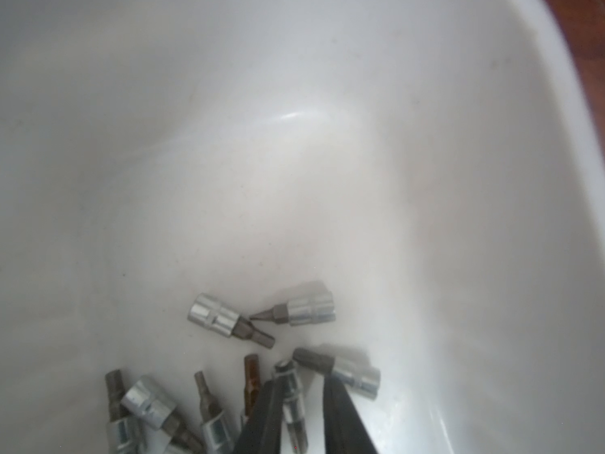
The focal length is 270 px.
Input: Does the shallow white plastic storage box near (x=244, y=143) appear on the right-hand side relative to the gripper? Return JSON.
Output: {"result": false}
Input: up or down in the picture so the gripper points at the shallow white plastic storage box
Return JSON.
Output: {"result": "up"}
Input: How much distance separates the camera from the shallow white plastic storage box, in inches? Round it. Return JSON.
Output: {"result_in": 5}
